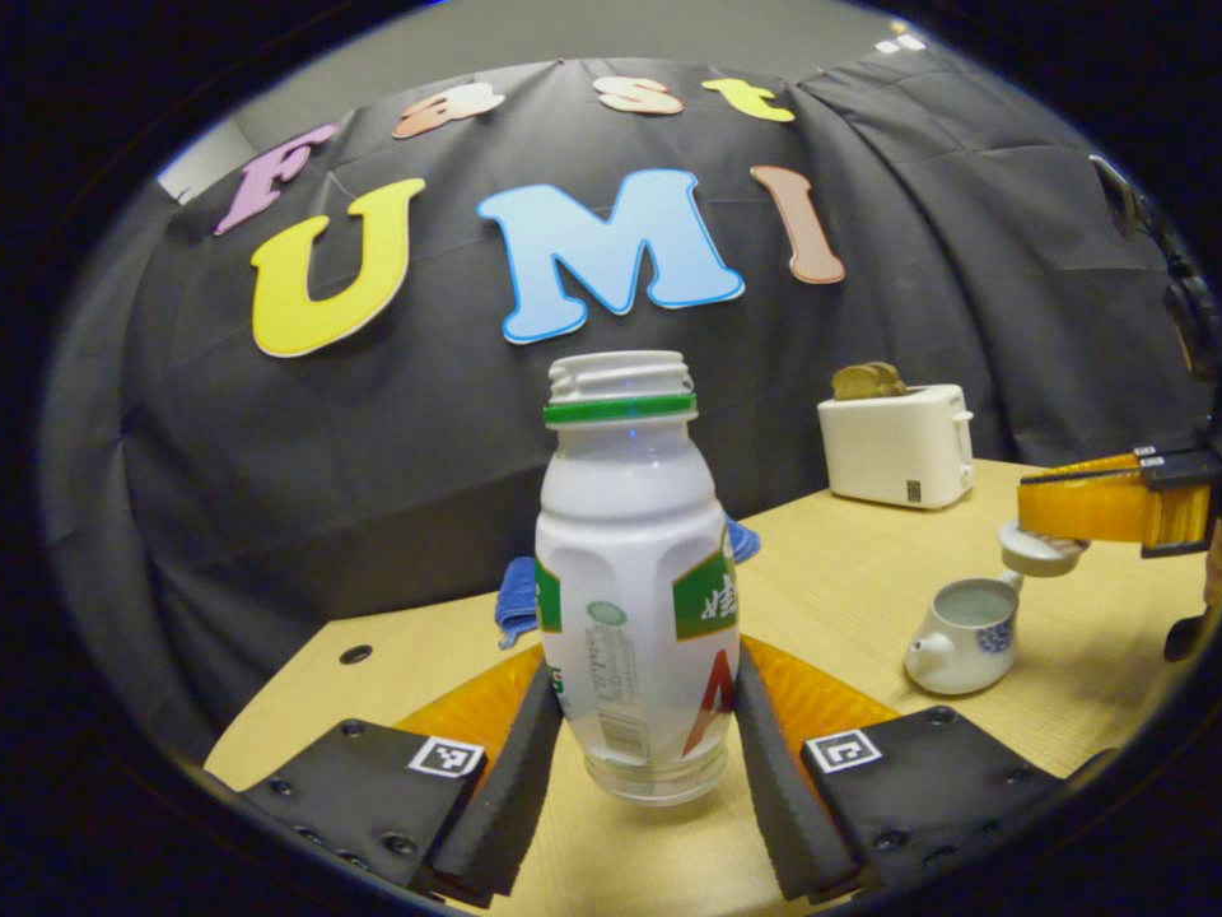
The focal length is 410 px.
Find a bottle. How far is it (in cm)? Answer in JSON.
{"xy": [633, 549], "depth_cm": 8.6}
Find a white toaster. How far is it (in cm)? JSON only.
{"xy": [899, 460], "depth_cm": 48.4}
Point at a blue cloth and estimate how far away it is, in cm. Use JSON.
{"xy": [514, 603], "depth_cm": 45.2}
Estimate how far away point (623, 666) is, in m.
0.089
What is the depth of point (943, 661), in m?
0.170
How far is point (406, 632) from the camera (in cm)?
45.9
